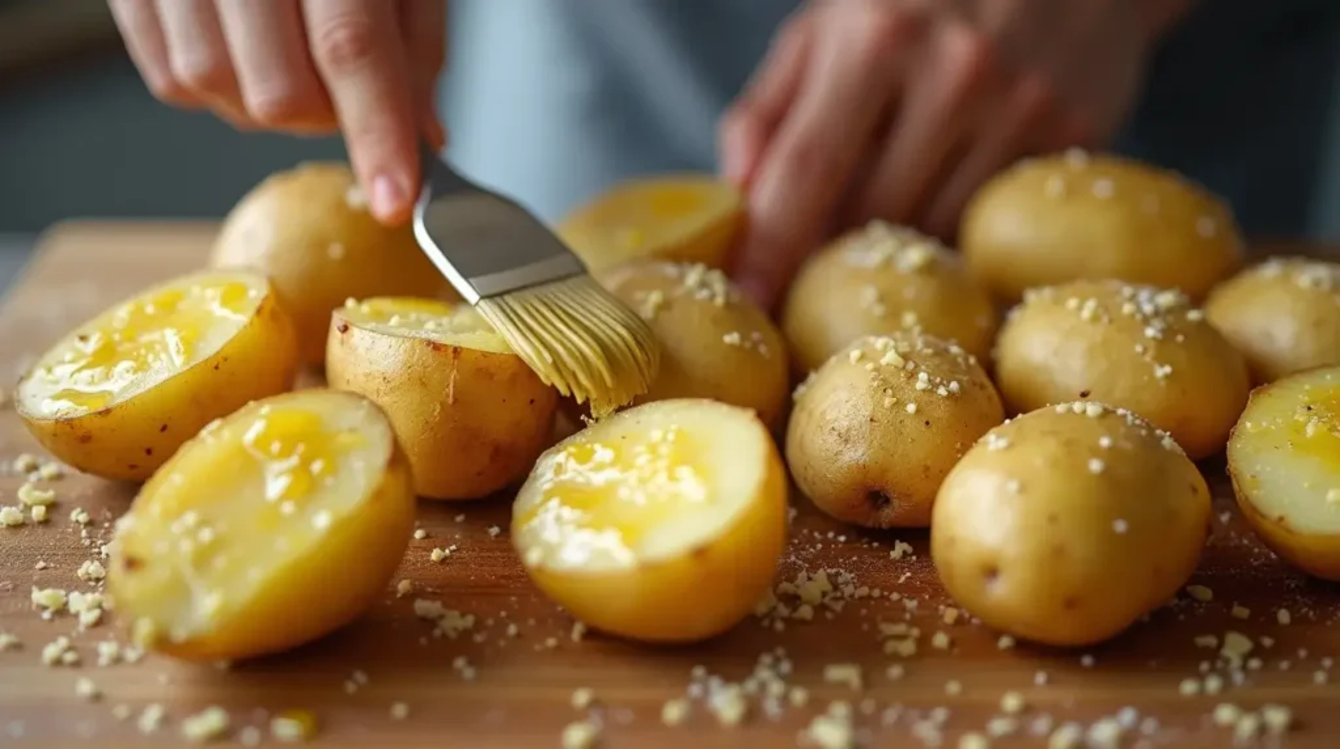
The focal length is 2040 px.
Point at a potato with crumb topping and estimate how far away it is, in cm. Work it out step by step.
Location: (1069, 524)
Edge pixels: (933, 559), (1209, 490)
Size in pixels = sqrt((1209 - 933)**2 + (559 - 490)**2) = 284 px
Actual size ~ 5.5 cm
Depth = focal length * actual size / size in pixels = 2040 * 5.5 / 284 = 39.5 cm
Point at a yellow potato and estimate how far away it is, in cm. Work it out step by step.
Location: (266, 529)
Edge pixels: (126, 621), (397, 444)
Size in pixels = sqrt((397 - 126)**2 + (621 - 444)**2) = 324 px
Actual size ~ 6.1 cm
Depth = focal length * actual size / size in pixels = 2040 * 6.1 / 324 = 38.4 cm
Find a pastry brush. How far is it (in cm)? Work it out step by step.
Location: (533, 290)
Edge pixels: (425, 185), (639, 394)
Size in pixels = sqrt((639 - 425)**2 + (394 - 185)**2) = 299 px
Actual size ~ 6.7 cm
Depth = focal length * actual size / size in pixels = 2040 * 6.7 / 299 = 45.7 cm
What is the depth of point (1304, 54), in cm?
67.5
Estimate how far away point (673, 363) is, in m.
0.456
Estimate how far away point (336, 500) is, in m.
0.388
